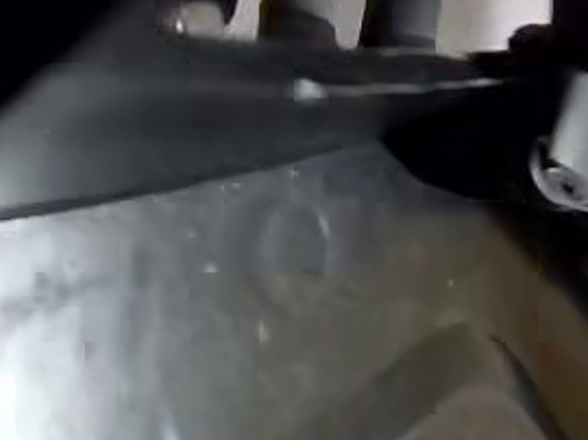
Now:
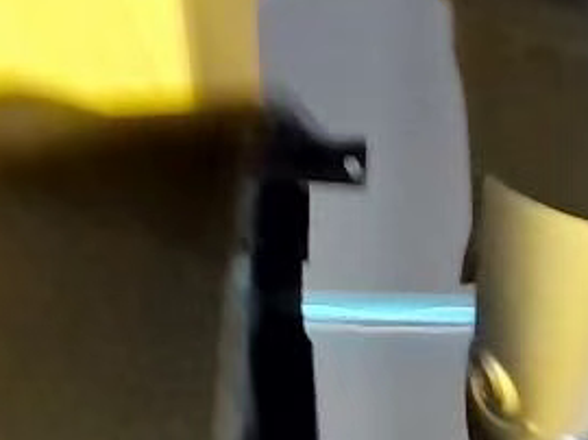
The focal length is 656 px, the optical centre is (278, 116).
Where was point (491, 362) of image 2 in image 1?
on the gripper
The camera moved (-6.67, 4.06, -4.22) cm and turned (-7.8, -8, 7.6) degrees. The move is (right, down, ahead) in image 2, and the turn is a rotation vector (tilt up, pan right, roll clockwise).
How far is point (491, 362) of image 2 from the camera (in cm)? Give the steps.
Same point in image 1: it moves with the camera, so can't triangulate
Depth by eye ~ 8.7 cm
